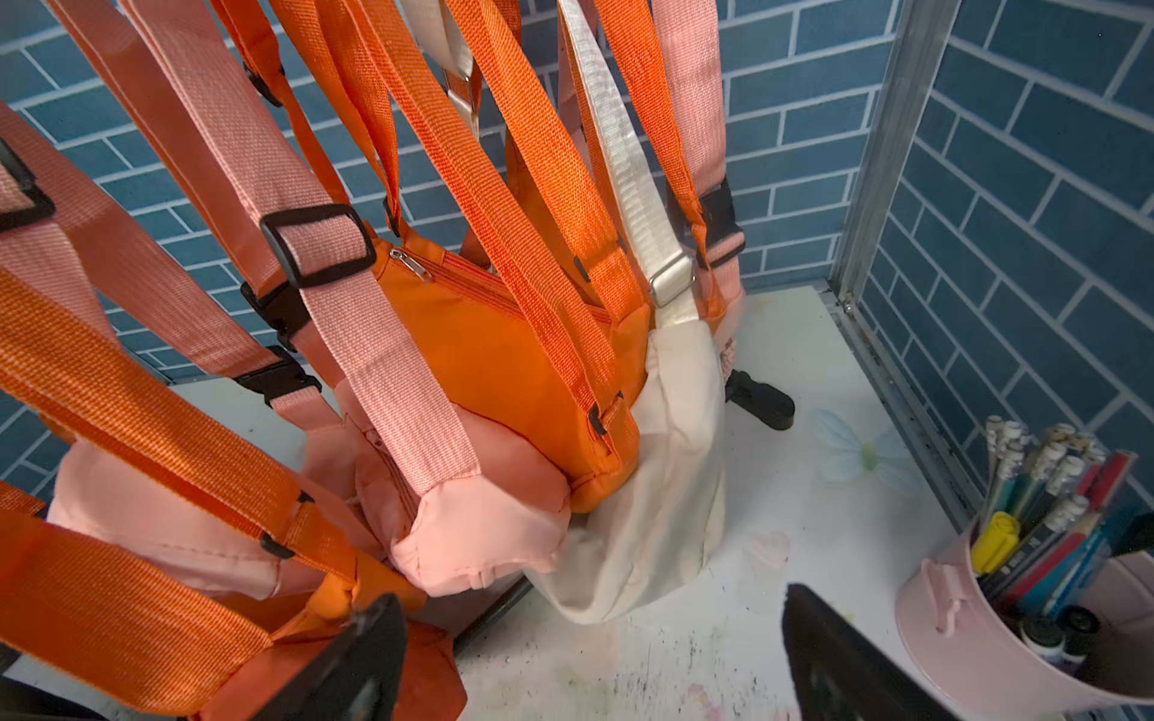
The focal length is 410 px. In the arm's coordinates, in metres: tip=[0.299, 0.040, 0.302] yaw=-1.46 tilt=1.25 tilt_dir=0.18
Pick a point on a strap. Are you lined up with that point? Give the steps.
Strap: pixel (114, 637)
Where the gripper would land if lowered vertically: below the picture
Error right in the picture ~ -0.193 m
Error up in the picture ~ 0.010 m
Picture right, in the arm's axes = (cos(yaw), sin(yaw)) = (cos(-1.46), sin(-1.46)) = (0.111, -0.994)
Picture up, in the arm's axes = (-sin(yaw), cos(yaw)) = (0.994, 0.111)
Move = error right * picture right + error up * picture up = -0.193 * (0.111, -0.994) + 0.010 * (0.994, 0.111) = (-0.011, 0.193) m
New position = tip + move = (0.299, 0.040) + (-0.011, 0.193) = (0.288, 0.233) m
Distance to move = sqrt((-0.011)**2 + 0.193**2) = 0.193 m
Lined up (within 0.02 m)? 0.193 >= 0.02, so no
